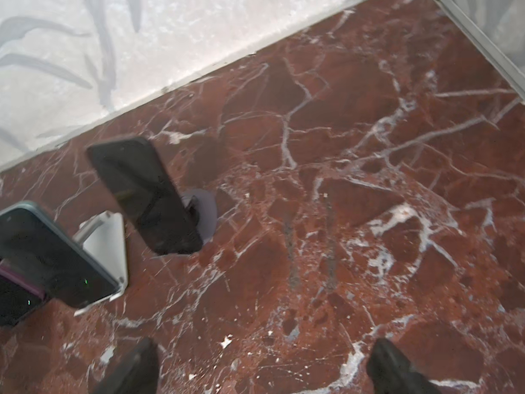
I want to add a text label beside the black phone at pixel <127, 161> on its side facing the gripper. Should it go to the left or right of the black phone?
(A) right
(B) left
A
To slide the white stand at pixel <101, 235> toward the centre of the photo, which side of it should you push on, left or right?
(A) left
(B) right
A
